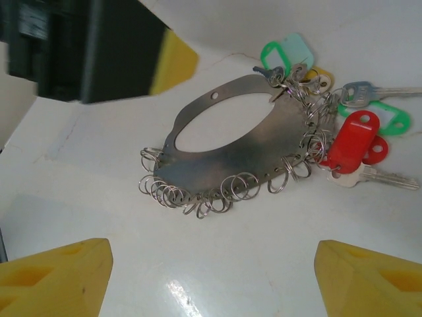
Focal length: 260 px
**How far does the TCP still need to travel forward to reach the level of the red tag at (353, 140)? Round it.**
10 centimetres.

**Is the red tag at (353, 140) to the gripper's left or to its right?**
I'm going with right.

